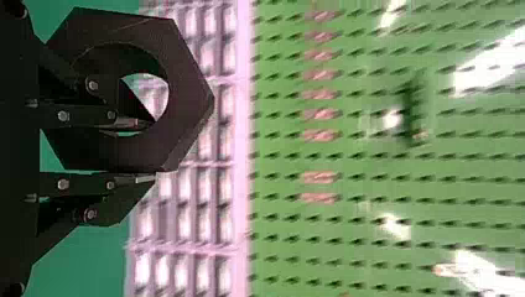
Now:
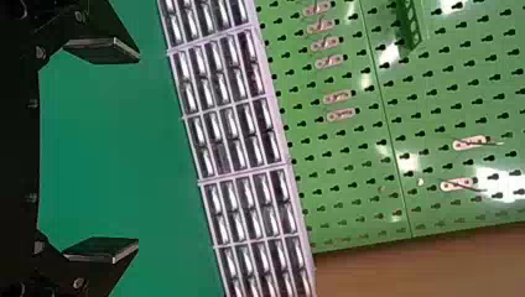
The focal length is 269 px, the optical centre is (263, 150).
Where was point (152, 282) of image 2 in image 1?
out of view
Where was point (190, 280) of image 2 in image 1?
out of view
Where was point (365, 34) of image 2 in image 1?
[365, 115]
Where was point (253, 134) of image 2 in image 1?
[206, 204]
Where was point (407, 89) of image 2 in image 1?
[398, 190]
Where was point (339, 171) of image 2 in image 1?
[302, 262]
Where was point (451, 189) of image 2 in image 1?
out of view
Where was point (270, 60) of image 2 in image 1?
[255, 115]
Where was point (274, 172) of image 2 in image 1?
[217, 257]
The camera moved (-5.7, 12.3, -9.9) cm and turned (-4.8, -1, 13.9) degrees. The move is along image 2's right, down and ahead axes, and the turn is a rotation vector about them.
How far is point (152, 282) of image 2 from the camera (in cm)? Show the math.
Match in image 1: out of view, so can't triangulate
Depth ~ 44.3 cm
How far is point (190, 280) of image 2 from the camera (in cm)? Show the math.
Match in image 1: out of view, so can't triangulate
Depth ~ 54.1 cm
